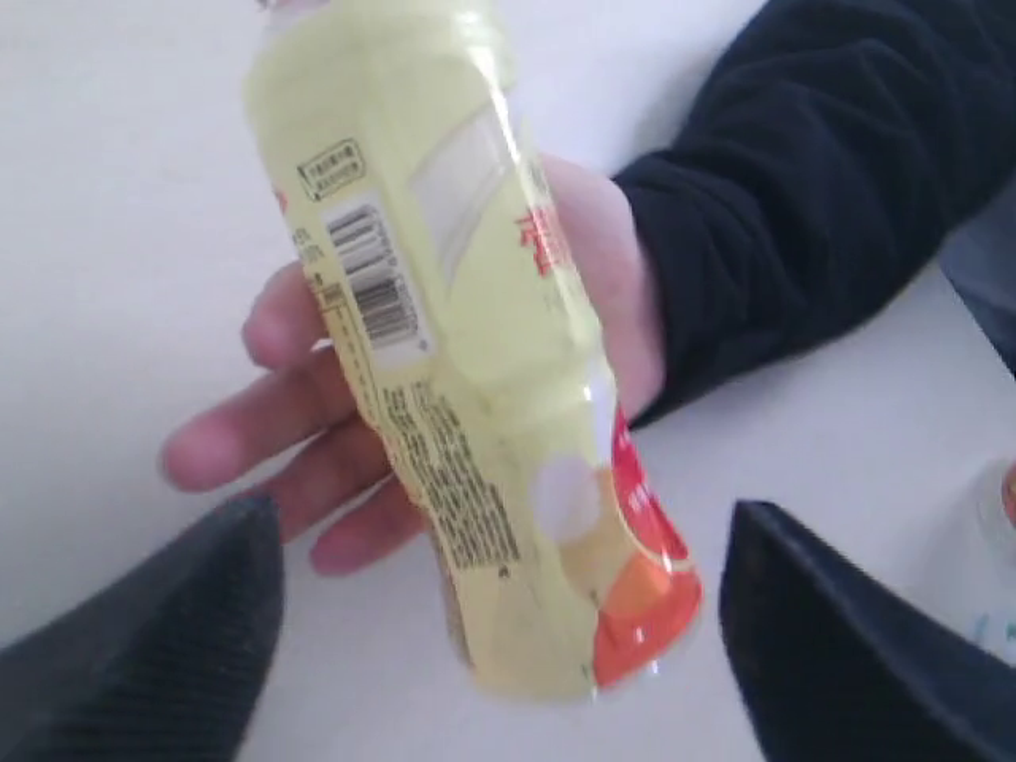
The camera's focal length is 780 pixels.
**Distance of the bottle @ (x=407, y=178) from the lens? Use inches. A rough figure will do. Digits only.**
5

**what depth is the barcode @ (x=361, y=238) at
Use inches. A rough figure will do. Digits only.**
5

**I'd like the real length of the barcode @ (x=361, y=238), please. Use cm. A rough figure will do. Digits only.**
2

